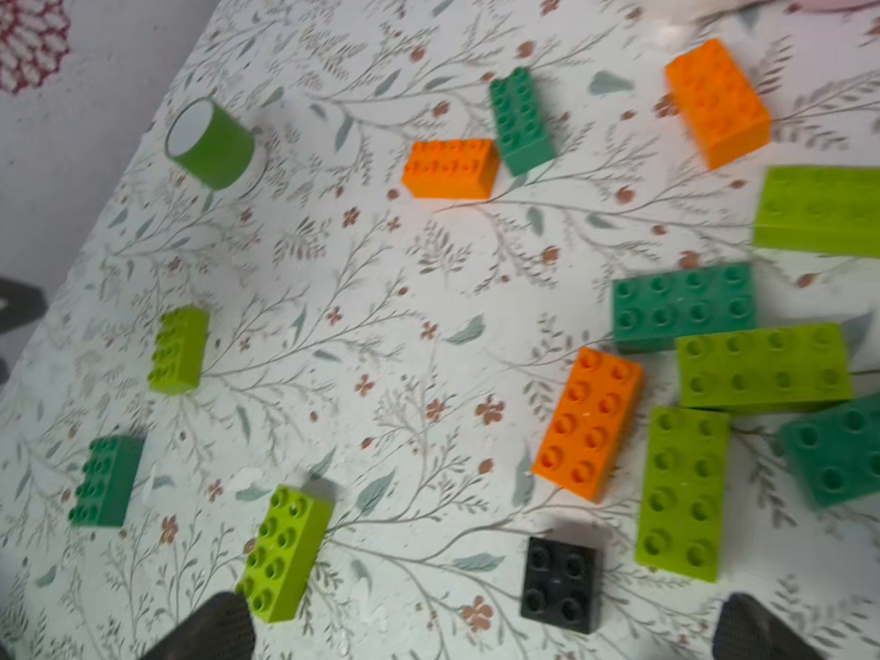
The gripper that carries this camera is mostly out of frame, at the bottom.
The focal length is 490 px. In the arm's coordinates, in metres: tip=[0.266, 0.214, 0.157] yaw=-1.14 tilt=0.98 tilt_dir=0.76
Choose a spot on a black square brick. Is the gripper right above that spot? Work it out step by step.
Black square brick: at (559, 566)
Going straight down, the gripper lands at: (630, 608)
Gap right in the image ≈ -0.025 m
Gap up in the image ≈ 0.015 m
Image right, in the arm's axes = (cos(yaw), sin(yaw)) = (cos(-1.14), sin(-1.14)) = (0.418, -0.909)
Image up, in the arm's axes = (-sin(yaw), cos(yaw)) = (0.909, 0.418)
Move = gap right × image right + gap up × image up = -0.025 × (0.418, -0.909) + 0.015 × (0.909, 0.418) = (0.003, 0.029) m
New position = tip + move = (0.266, 0.214) + (0.003, 0.029) = (0.269, 0.243) m
Distance to move = √(0.003² + 0.029²) = 0.029 m
Lined up (within 0.02 m)? 0.029 ≥ 0.02, so no
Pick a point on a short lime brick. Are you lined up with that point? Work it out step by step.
Short lime brick: at (762, 370)
Going straight down, the gripper lands at: (630, 608)
Gap right in the image ≈ 0.069 m
Gap up in the image ≈ 0.086 m
Image right, in the arm's axes = (cos(yaw), sin(yaw)) = (cos(-1.14), sin(-1.14)) = (0.418, -0.909)
Image up, in the arm's axes = (-sin(yaw), cos(yaw)) = (0.909, 0.418)
Move = gap right × image right + gap up × image up = 0.069 × (0.418, -0.909) + 0.086 × (0.909, 0.418) = (0.107, -0.027) m
New position = tip + move = (0.266, 0.214) + (0.107, -0.027) = (0.373, 0.187) m
Distance to move = √(0.107² + (-0.027)²) = 0.110 m
Lined up (within 0.02 m)? 0.110 ≥ 0.02, so no
